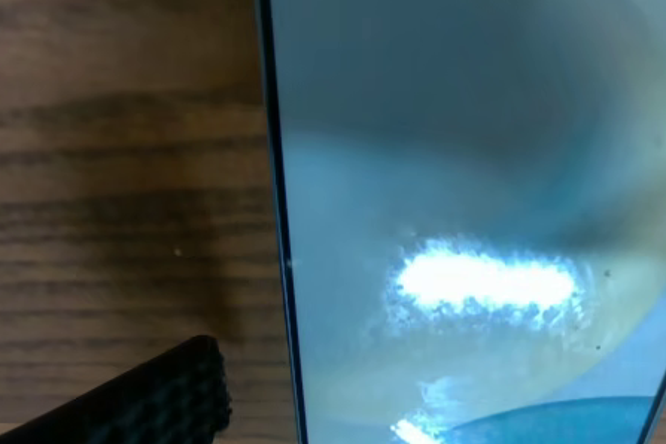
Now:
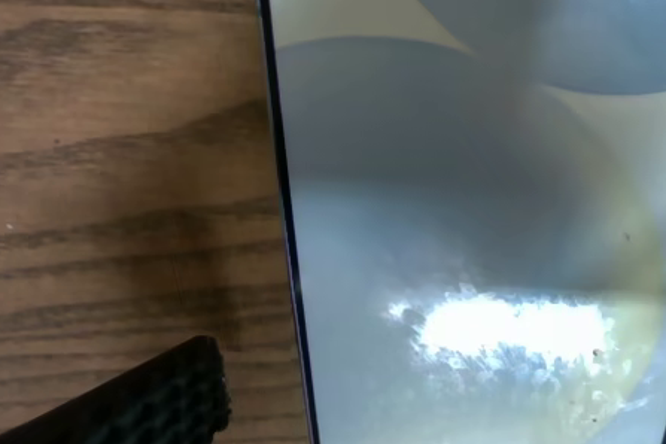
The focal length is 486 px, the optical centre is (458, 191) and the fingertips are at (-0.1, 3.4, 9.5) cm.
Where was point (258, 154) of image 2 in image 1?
[239, 29]
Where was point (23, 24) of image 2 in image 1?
out of view
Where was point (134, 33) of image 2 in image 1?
out of view
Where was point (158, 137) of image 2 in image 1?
[115, 0]
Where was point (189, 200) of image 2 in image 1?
[156, 84]
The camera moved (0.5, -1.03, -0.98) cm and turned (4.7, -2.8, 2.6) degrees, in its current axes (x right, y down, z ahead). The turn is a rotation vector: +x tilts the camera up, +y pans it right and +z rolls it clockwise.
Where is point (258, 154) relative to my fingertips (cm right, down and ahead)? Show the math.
Match in image 1: (239, 29)
Lens distortion: small
Without the rotation = (239, 29) rotated by (-4.7, 2.8, -2.6) degrees = (266, 84)
Shift in y = 84 - 154 = -70 px
Pixels from centre = 84 - 191 = -107 px
Depth = (focal length · move down - pixels from centre · move ahead) / shift = (486 · (-1.03) - (-107) · (-0.98)) / (-70) = (-500.58 - 104.86) / (-70) = -605.44 / (-70) = 8.6 cm
Right of the camera = (x - centre x) · depth / focal length = (258 - 458) · 8.6 / 486 = -3.5 cm
Down from the camera = (y - centre y) · depth / focal length = (154 - 191) · 8.6 / 486 = -0.7 cm
From the fingertips = (right, down, depth) - fingertips = (-3.5, -0.7, 8.6) - (-0.1, 3.4, 9.5) = (-3.4, -4.1, -0.9) cm
Would the fingertips close on that exact spot? no
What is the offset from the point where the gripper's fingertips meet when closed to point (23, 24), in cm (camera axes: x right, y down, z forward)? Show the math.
Match in image 1: out of view, so can't triangulate
Depth by eye ≈ 7.9 cm
Right of the camera = (x - centre x) · depth / focal length = (23 - 458) · 7.9 / 486 = -7.1 cm
Down from the camera = (y - centre y) · depth / focal length = (24 - 191) · 7.9 / 486 = -2.7 cm
From the fingertips = (right, down, depth) - fingertips = (-7.1, -2.7, 7.9) - (-0.1, 3.4, 9.5) = (-7.0, -6.1, -1.6) cm
Would the fingertips close on that exact spot? no
